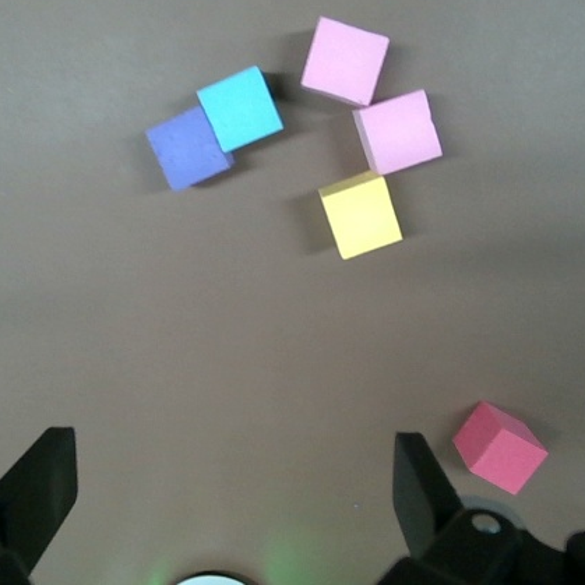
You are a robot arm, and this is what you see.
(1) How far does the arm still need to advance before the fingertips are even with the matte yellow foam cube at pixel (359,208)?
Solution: The matte yellow foam cube at pixel (359,208) is 35 cm ahead.
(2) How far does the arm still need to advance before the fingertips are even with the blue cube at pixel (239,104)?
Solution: The blue cube at pixel (239,104) is 34 cm ahead.
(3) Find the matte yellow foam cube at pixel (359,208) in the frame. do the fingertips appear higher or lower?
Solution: In the frame, the fingertips appear lower than the matte yellow foam cube at pixel (359,208).
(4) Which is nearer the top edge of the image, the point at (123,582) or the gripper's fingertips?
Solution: The gripper's fingertips are closer to the top edge than the point at (123,582).
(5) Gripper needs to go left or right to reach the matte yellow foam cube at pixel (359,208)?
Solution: Confirmed: right.
